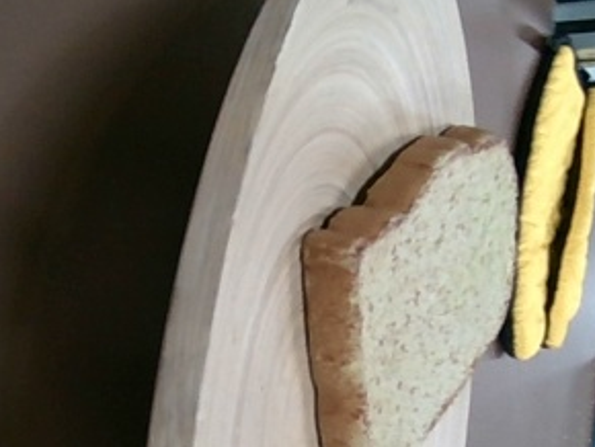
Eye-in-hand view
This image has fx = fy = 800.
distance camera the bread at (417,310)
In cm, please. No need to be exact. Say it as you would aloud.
Twenty-eight centimetres

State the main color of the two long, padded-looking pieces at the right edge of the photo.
They are yellow.

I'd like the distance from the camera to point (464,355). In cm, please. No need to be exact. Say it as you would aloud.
Thirty-two centimetres

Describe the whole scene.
A thick slice of bread with a brown crust rests on a pale wooden board with curved grain lines. Two long yellow pieces with black edging are at the right side. The area to the left of the board is dark brown.

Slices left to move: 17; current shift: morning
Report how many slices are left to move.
There are 17 slices left to move.

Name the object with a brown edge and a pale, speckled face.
A slice of bread

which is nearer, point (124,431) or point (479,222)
Point (124,431)

